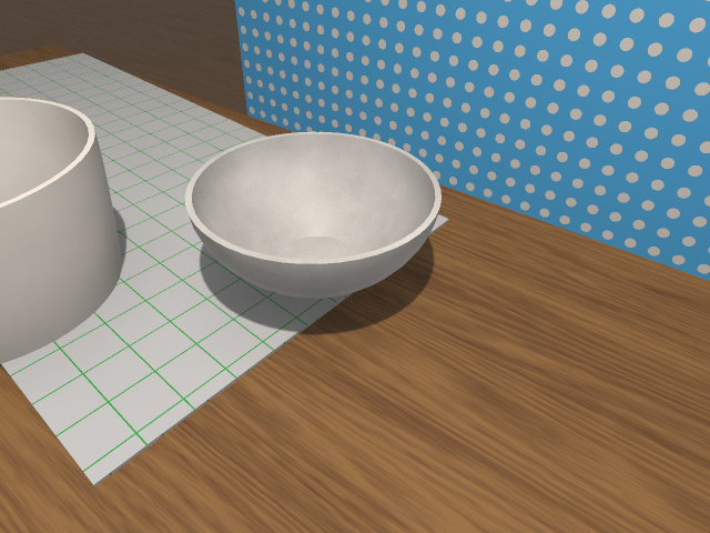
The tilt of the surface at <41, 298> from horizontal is 84 degrees.
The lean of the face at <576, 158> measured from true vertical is 0 degrees.
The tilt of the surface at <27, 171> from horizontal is 84 degrees.
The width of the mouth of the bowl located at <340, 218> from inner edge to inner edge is 11.9 cm.
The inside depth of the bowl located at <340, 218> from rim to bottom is 4.9 cm.
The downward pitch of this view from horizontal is 39 degrees.
